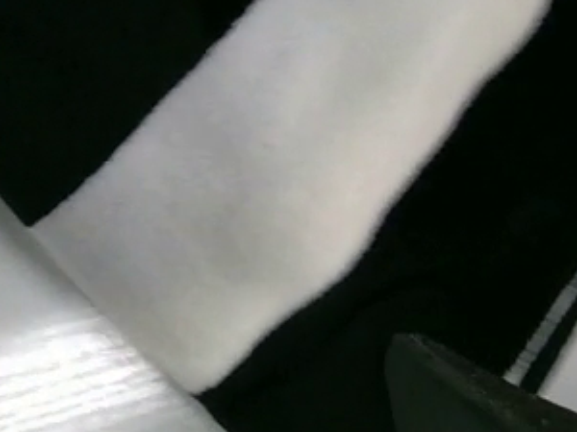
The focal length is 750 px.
Identify the one closer to the camera: the spot at pixel (170, 415) or the spot at pixel (18, 160).
I'd say the spot at pixel (18, 160).
Identify the one closer to the camera: the spot at pixel (122, 162) or the spot at pixel (60, 408).
I'd say the spot at pixel (122, 162).
Identify the one closer to the camera: the spot at pixel (324, 417) or the spot at pixel (149, 196).
I'd say the spot at pixel (149, 196).
